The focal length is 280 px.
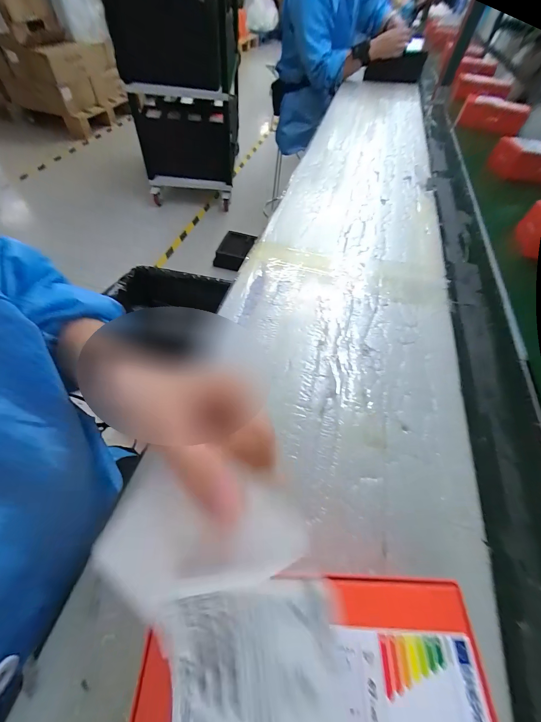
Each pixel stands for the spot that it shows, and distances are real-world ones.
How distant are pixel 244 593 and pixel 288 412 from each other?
0.649 ft

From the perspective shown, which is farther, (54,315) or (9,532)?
(54,315)

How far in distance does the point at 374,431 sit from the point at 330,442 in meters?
0.05

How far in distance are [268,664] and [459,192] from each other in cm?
76.8

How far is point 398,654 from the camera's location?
0.15 metres

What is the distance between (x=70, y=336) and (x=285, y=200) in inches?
19.30

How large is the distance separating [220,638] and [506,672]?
22.2 cm

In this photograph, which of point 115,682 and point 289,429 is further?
point 289,429

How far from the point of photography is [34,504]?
0.668 feet

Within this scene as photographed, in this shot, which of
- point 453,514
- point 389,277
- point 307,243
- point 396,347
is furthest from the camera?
point 307,243

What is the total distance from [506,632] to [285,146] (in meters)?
1.73

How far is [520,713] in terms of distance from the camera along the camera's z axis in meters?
0.18

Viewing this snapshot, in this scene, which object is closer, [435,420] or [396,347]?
[435,420]

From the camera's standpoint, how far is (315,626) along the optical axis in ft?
0.31

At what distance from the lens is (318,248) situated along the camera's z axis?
1.554 feet

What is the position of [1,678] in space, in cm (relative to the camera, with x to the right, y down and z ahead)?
(-17.4, 20.4, 18.3)

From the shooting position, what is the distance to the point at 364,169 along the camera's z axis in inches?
25.73

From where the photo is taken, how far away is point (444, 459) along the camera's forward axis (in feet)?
0.90

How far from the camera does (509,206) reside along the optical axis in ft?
2.29

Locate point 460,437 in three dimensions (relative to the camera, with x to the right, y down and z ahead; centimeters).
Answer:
(19.4, 7.8, 28.9)

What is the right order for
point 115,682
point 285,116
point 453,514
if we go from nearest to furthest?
point 115,682
point 453,514
point 285,116

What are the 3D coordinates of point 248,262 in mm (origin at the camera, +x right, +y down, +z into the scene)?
(-34, -156, 451)

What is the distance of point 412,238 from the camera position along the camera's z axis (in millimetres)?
484
